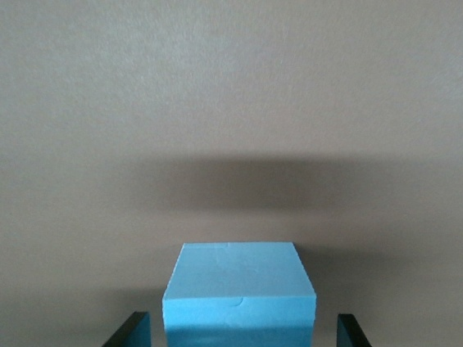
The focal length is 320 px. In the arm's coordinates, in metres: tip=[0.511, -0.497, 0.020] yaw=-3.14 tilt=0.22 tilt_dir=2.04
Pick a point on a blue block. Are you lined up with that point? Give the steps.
Blue block: at (238, 315)
Going straight down, the gripper lands at: (244, 319)
Gap right in the image ≈ -0.003 m
Gap up in the image ≈ 0.026 m
Image right, in the arm's axes = (cos(yaw), sin(yaw)) = (cos(-3.14), sin(-3.14)) = (-1.000, -0.002)
Image up, in the arm's axes = (-sin(yaw), cos(yaw)) = (0.002, -1.000)
Move = gap right × image right + gap up × image up = -0.003 × (-1.000, -0.002) + 0.026 × (0.002, -1.000) = (0.003, -0.026) m
Target = tip + move = (0.511, -0.497) + (0.003, -0.026) = (0.514, -0.523) m
Length of the move = √(0.003² + (-0.026)²) = 0.026 m
Lined up (within 0.02 m)? 0.026 ≥ 0.02, so no
